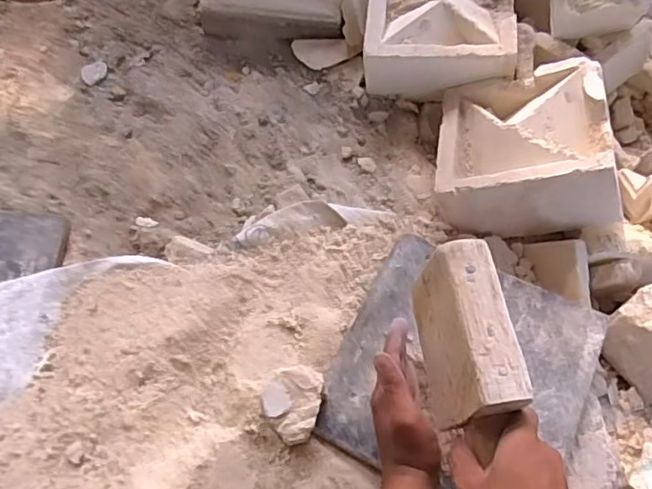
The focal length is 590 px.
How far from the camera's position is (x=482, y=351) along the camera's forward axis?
18.20 inches

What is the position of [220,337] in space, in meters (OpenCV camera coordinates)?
(-0.113, 0.100, 0.647)

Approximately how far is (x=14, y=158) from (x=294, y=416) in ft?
1.78

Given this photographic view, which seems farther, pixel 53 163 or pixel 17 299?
pixel 53 163

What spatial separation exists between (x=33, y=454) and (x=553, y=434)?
1.671 ft

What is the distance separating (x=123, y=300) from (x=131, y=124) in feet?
0.91

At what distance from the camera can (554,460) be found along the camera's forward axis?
43.6 centimetres

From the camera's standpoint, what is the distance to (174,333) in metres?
0.63

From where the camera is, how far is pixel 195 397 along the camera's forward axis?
617mm

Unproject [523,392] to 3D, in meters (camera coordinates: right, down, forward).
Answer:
(0.152, 0.114, 0.453)

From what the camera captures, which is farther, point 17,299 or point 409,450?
point 17,299

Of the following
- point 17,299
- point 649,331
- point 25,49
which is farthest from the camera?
point 25,49

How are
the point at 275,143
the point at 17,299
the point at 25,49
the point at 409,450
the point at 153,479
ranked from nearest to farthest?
the point at 409,450 → the point at 153,479 → the point at 17,299 → the point at 275,143 → the point at 25,49

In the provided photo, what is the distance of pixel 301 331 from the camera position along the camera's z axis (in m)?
0.62

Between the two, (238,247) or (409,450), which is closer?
(409,450)

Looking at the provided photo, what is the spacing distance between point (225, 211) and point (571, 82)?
0.47m

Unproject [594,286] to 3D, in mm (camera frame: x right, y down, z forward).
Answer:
(308, 48, 669)

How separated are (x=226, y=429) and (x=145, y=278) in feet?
0.74

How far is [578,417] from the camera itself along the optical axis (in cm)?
57.6

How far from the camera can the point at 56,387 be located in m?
0.64

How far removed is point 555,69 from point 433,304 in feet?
1.32

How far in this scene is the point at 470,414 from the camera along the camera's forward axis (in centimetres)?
46.9

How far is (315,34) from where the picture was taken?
0.86 m
